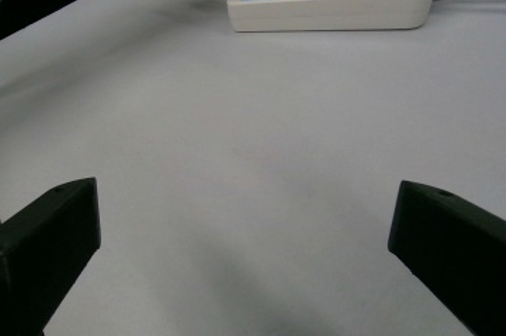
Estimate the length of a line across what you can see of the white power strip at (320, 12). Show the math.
Real size: about 16.1 cm
Edge pixels: (228, 12), (428, 12)
Apparent size = 428 - 228 = 200 px
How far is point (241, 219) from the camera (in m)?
0.175
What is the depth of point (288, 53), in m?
0.263
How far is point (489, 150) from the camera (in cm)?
16.1
